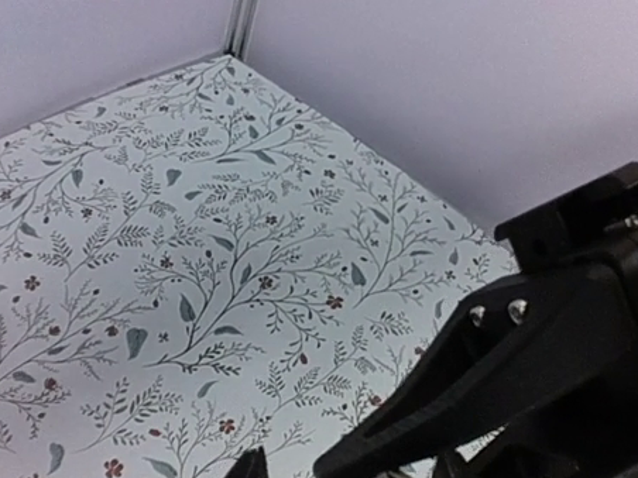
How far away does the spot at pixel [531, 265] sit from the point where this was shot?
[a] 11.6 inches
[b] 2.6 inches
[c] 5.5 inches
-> [c] 5.5 inches
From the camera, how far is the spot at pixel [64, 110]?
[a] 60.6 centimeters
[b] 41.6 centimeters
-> [a] 60.6 centimeters
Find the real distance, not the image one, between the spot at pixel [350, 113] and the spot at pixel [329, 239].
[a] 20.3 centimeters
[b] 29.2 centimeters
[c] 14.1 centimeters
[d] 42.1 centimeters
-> [b] 29.2 centimeters
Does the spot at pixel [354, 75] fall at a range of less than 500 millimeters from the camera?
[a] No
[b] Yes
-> [a] No
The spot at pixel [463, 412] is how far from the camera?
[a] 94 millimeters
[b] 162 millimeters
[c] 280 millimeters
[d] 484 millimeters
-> [a] 94 millimeters
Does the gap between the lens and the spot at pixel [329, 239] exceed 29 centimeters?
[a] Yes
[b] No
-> [a] Yes
